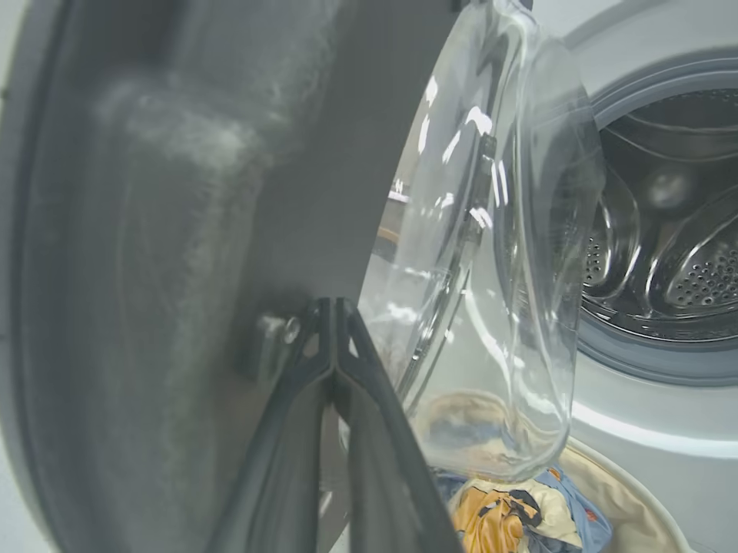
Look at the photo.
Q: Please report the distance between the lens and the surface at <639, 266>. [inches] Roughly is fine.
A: Around 18 in
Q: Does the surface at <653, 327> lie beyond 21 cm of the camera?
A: Yes
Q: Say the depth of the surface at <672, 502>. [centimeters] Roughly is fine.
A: Around 46 cm
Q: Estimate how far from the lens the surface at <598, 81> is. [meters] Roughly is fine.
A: Around 0.37 m
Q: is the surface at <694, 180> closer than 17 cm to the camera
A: No
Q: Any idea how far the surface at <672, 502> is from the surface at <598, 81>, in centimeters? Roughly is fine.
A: Around 49 cm
